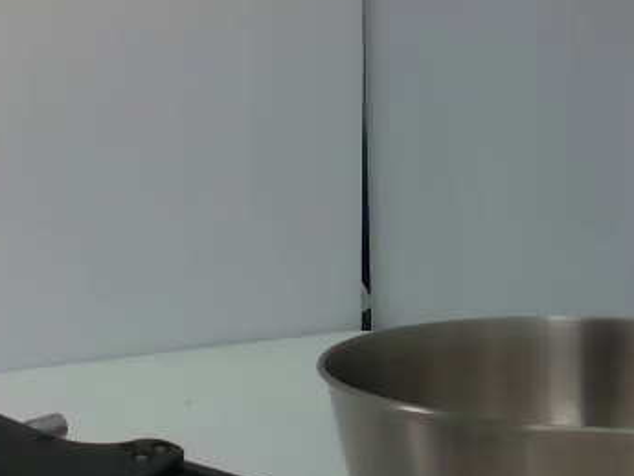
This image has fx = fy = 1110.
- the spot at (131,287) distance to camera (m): 0.907
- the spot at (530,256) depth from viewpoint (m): 0.863
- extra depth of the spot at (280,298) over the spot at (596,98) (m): 0.189
